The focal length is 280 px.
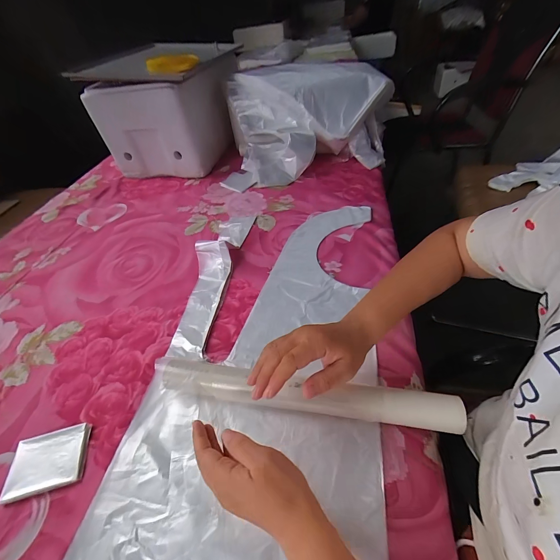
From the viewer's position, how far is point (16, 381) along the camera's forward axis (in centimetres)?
42.1

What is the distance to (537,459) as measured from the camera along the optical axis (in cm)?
20.0

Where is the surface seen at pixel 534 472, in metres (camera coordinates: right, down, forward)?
(0.180, 0.135, 0.199)

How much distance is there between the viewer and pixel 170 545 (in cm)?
27.7

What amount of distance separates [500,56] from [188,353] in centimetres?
159.4

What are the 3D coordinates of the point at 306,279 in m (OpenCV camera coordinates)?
(0.047, -0.001, 0.504)

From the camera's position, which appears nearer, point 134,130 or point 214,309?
point 214,309

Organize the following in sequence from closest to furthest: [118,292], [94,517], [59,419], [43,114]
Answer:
[94,517]
[59,419]
[118,292]
[43,114]

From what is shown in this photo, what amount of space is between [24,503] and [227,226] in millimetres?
486

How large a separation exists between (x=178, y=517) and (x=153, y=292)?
34.3cm

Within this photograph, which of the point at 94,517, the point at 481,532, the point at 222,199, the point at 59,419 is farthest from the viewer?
the point at 222,199

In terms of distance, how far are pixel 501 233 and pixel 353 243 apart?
0.941 feet

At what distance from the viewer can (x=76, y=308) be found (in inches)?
20.26

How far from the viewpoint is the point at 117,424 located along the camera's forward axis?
363mm

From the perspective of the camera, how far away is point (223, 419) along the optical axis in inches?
13.97

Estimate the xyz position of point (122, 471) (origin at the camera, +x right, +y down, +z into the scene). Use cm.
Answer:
(-18.1, 22.0, 32.4)

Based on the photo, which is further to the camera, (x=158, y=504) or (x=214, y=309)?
(x=214, y=309)

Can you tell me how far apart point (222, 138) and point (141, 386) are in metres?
0.720

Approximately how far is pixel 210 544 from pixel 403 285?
341 millimetres

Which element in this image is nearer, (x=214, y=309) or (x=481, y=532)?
(x=481, y=532)

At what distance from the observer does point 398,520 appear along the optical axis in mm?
276

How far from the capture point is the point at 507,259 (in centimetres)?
28.5

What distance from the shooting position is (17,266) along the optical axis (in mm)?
604
